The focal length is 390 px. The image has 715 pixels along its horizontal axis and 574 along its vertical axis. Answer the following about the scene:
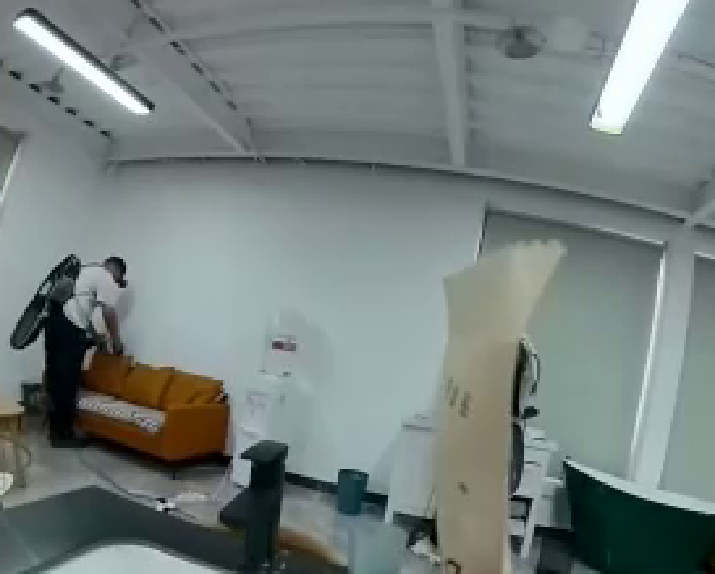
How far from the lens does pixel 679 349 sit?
8.037 feet

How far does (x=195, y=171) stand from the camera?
13.801 feet

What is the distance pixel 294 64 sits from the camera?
2807mm

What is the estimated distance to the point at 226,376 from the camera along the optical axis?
3.505m

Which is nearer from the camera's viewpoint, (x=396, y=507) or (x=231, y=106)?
(x=396, y=507)

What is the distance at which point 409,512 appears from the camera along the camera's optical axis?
7.464 ft

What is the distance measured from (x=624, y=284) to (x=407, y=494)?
2.475 meters

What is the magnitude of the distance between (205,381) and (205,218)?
155.3 centimetres

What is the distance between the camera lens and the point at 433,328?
3.127 meters

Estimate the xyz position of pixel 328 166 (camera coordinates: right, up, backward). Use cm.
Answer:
(-27.7, 108.9, -375.2)

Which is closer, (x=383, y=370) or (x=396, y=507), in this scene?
(x=396, y=507)

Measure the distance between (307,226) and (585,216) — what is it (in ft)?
7.821

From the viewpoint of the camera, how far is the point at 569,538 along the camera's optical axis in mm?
2280

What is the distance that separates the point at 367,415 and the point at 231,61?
9.288 ft

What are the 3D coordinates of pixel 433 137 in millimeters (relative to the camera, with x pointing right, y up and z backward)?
(579, 1252, -3294)

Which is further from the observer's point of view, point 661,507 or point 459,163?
point 459,163

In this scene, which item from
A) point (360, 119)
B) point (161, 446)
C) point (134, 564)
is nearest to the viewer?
point (134, 564)

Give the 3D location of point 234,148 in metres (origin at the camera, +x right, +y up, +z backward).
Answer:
(-1.178, 1.322, -3.922)

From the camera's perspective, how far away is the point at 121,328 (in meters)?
4.017

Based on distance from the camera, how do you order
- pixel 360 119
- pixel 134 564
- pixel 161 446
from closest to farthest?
pixel 134 564
pixel 161 446
pixel 360 119

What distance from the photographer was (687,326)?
8.300ft

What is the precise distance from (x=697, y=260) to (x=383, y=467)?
322.7 cm

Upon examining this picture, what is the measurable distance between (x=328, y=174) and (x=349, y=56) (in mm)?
1244
